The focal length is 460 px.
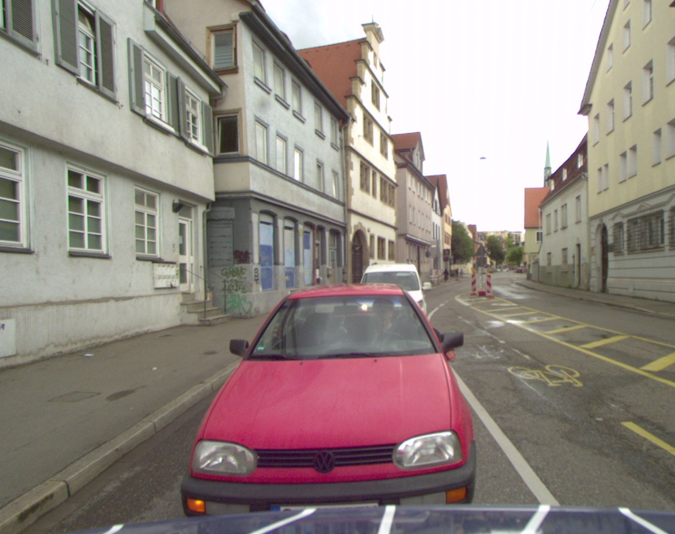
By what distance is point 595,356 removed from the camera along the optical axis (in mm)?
7738

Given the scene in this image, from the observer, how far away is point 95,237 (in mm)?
9653

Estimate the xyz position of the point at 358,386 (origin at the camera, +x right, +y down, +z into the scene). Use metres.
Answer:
(0.16, 0.80, 3.04)

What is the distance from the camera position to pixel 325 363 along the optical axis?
4334 millimetres

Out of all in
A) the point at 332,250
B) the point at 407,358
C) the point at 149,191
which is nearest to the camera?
the point at 407,358

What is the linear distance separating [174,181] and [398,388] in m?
10.4

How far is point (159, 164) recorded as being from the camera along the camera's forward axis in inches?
448

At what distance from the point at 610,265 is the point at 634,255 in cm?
322

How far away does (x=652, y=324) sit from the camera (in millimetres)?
12231

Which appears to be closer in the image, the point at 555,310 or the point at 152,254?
the point at 152,254

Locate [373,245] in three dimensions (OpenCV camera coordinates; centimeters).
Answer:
(246, -131, 2881)

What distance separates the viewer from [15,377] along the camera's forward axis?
290 inches

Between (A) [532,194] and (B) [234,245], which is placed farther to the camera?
(A) [532,194]

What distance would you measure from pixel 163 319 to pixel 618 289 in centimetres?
2075

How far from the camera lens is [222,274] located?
14903 millimetres

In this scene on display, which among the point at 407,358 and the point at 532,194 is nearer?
the point at 407,358

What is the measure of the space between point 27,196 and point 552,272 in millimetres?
36296

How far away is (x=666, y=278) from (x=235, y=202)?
16.4m

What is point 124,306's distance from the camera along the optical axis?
10167 millimetres

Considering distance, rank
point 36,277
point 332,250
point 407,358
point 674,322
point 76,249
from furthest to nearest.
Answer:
point 332,250 → point 674,322 → point 76,249 → point 36,277 → point 407,358

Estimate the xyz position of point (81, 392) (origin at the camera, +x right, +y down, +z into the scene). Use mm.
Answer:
(-3330, 1679, 6480)

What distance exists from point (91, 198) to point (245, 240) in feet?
17.3

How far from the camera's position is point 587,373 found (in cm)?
658
